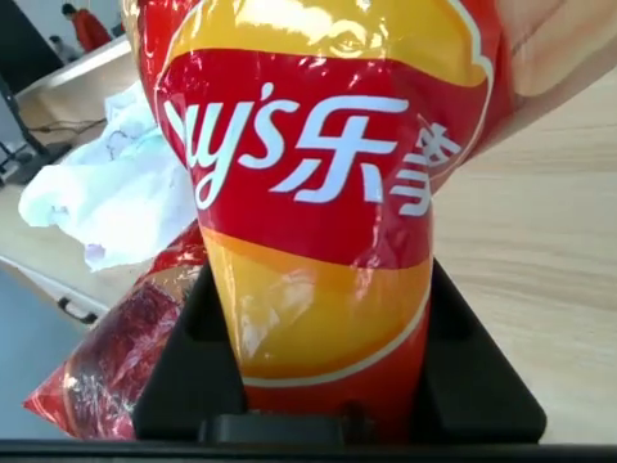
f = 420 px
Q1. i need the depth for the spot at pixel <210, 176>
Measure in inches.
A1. 2.7 in

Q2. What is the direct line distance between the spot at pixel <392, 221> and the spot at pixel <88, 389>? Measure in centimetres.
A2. 9.2 cm

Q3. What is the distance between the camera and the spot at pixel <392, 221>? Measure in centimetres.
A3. 6.3 cm

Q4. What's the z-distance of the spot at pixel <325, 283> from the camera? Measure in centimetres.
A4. 6.4 cm

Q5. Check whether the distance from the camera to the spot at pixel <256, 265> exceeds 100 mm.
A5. Nope

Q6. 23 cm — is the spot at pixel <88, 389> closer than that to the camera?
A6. Yep

